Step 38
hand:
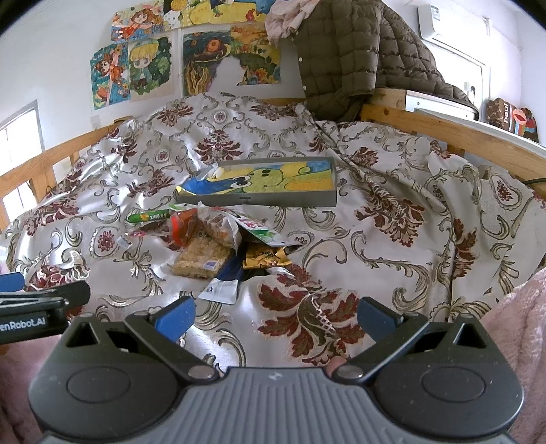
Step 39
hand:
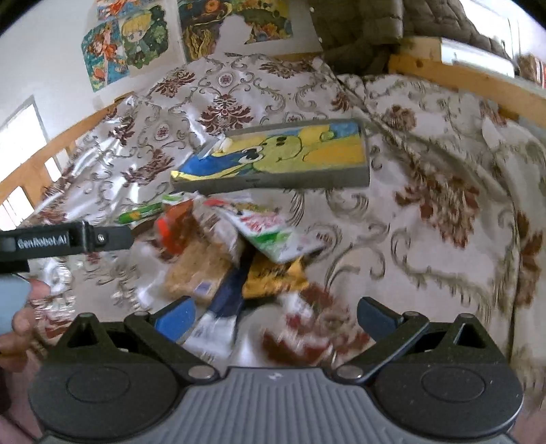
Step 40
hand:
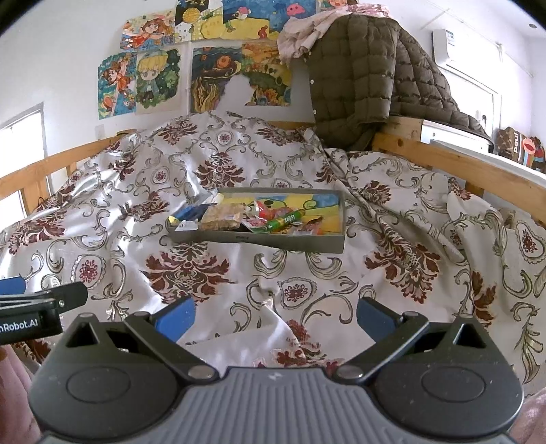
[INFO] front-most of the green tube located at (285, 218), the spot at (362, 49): the green tube located at (285, 218)
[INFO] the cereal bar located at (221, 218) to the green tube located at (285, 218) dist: 120mm
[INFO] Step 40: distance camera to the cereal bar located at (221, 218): 458mm
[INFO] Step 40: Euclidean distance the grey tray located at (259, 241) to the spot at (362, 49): 814mm
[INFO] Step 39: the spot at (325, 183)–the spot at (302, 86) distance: 502mm
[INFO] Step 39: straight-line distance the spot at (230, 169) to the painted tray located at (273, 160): 90mm
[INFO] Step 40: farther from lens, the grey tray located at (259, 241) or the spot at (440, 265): the grey tray located at (259, 241)
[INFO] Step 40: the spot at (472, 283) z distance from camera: 292mm
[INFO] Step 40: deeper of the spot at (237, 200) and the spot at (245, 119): the spot at (245, 119)
